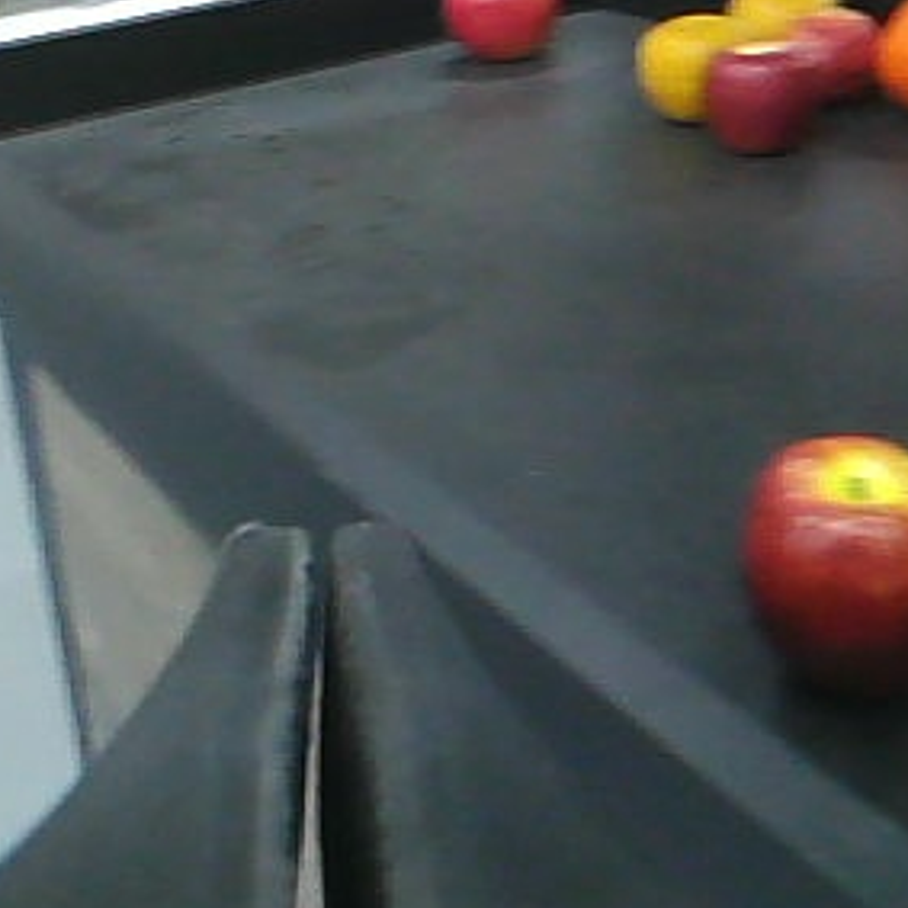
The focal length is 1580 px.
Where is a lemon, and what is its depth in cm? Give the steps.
Pixel: (678, 56)
Edge pixels: (655, 106), (710, 15)
Size in the image = √((710 - 655)² + (106 - 15)²) = 106 px
Physical size ≈ 7.8 cm
Depth = focal length · physical size / size in the image = 1580 · 7.8 / 106 = 116.3 cm
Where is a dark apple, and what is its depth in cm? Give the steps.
Pixel: (861, 537)
Edge pixels: (863, 437), (863, 694)
Size in the image = 694 - 437 = 257 px
Physical size ≈ 8.1 cm
Depth = focal length · physical size / size in the image = 1580 · 8.1 / 257 = 49.8 cm
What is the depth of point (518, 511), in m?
0.657
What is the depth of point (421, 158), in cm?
111.7
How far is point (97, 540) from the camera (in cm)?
120.3
